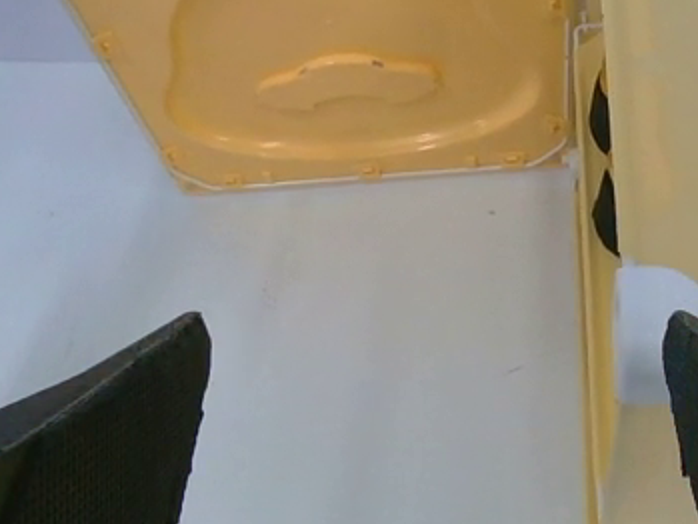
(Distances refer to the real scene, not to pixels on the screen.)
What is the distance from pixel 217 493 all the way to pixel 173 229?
0.25 meters

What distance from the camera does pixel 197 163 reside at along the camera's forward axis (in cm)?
69.9

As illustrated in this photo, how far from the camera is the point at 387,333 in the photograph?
0.61 m

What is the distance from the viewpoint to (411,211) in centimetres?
66.9

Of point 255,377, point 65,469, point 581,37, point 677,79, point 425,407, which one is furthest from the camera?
point 255,377

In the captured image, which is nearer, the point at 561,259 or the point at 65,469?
the point at 65,469

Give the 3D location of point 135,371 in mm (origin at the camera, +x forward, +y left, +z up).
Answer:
(120, 31, -16)

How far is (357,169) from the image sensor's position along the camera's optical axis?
691mm

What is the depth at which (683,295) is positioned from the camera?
18.2 cm

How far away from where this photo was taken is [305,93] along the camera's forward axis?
24.69 inches

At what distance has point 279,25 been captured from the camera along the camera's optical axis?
57.1cm

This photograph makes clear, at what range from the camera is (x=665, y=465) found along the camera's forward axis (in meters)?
0.24

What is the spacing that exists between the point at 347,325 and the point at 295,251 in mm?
90

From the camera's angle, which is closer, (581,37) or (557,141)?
(581,37)

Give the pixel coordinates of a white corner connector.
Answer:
[657, 311]

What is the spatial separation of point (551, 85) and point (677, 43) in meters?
0.35

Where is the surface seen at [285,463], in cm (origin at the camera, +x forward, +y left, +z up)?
(57.1, 4.4, -14.2)

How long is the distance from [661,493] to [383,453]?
309 mm
